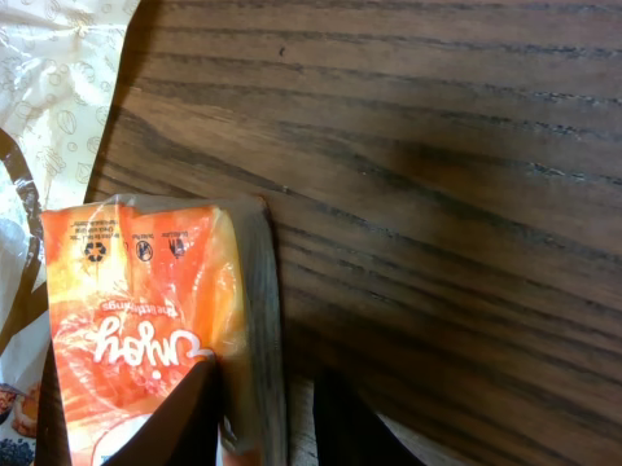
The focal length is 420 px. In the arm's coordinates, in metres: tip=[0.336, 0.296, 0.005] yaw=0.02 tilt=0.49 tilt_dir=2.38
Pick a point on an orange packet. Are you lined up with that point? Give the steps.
Orange packet: pixel (147, 293)
Spot straight below the gripper: (270, 385)
Error right in the image: about -0.027 m
Error up in the image: about 0.021 m
Image right, in the arm's axes = (cos(yaw), sin(yaw)) = (cos(0.02), sin(0.02)) = (1.000, 0.020)
Image up, in the arm's axes = (-sin(yaw), cos(yaw)) = (-0.020, 1.000)
Move = error right * image right + error up * image up = -0.027 * (1.000, 0.020) + 0.021 * (-0.020, 1.000) = (-0.027, 0.020) m
New position = tip + move = (0.336, 0.296) + (-0.027, 0.020) = (0.309, 0.316) m
Distance to move = sqrt((-0.027)^2 + 0.020^2) = 0.034 m
Lined up (within 0.02 m)? 0.034 >= 0.02, so no
